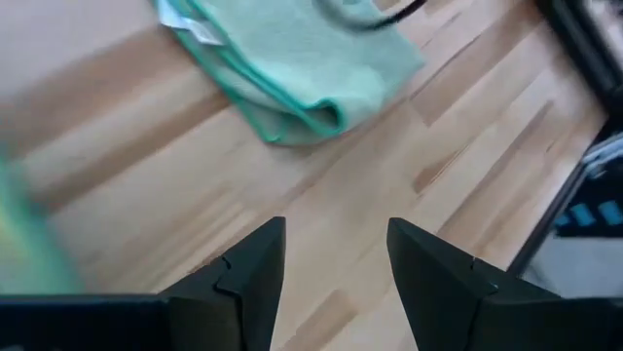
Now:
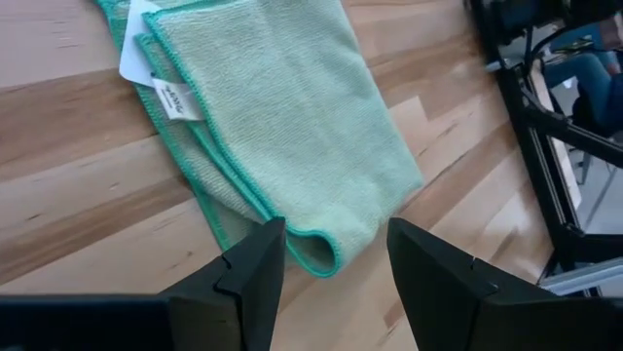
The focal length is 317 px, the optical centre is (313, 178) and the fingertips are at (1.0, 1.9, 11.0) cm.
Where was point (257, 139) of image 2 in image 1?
[270, 51]
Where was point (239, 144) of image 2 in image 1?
[257, 56]
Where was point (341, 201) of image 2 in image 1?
[345, 82]
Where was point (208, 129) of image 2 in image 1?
[232, 50]
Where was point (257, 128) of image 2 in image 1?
[268, 43]
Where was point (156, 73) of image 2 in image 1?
[183, 14]
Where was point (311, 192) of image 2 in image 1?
[319, 79]
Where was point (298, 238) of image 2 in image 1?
[312, 111]
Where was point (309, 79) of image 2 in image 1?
out of view
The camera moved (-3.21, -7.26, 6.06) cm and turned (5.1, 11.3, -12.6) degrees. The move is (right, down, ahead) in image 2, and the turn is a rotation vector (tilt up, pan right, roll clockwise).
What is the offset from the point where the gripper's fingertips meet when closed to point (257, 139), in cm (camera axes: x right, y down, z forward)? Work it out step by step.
Same point in image 1: (270, 51)
Lens distortion: small
Without the rotation = (270, 51) rotated by (-5.1, -11.3, 12.6) degrees = (233, 65)
Parallax in y = 65 - 139 = -74 px
Pixels from centre = 65 - 178 = -113 px
Depth = (focal length * move down - pixels from centre * move ahead) / parallax = (317 * (-7.26) - (-113) * 6.06) / (-74) = (-2301.42 - (-684.78)) / (-74) = -1616.64 / (-74) = 21.8 cm
Right of the camera = (x - centre x) * depth / focal length = (257 - 313) * 21.8 / 317 = -3.9 cm
Down from the camera = (y - centre y) * depth / focal length = (139 - 178) * 21.8 / 317 = -2.7 cm
From the fingertips = (right, down, depth) - fingertips = (-3.9, -2.7, 21.8) - (1.0, 1.9, 11.0) = (-4.9, -4.6, 10.8) cm
Would closing now pinch that exact spot? no
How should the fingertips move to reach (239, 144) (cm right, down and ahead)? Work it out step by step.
Same point in image 1: (257, 56)
Lens distortion: small
Without the rotation = (257, 56) rotated by (-5.1, -11.3, 12.6) degrees = (219, 66)
Parallax in y = 66 - 144 = -78 px
Pixels from centre = 66 - 178 = -112 px
Depth = (focal length * move down - pixels from centre * move ahead) / parallax = (317 * (-7.26) - (-112) * 6.06) / (-78) = (-2301.42 - (-678.72)) / (-78) = -1622.7 / (-78) = 20.8 cm
Right of the camera = (x - centre x) * depth / focal length = (239 - 313) * 20.8 / 317 = -4.9 cm
Down from the camera = (y - centre y) * depth / focal length = (144 - 178) * 20.8 / 317 = -2.2 cm
From the fingertips = (right, down, depth) - fingertips = (-4.9, -2.2, 20.8) - (1.0, 1.9, 11.0) = (-5.9, -4.1, 9.8) cm
Would closing now pinch that exact spot? no
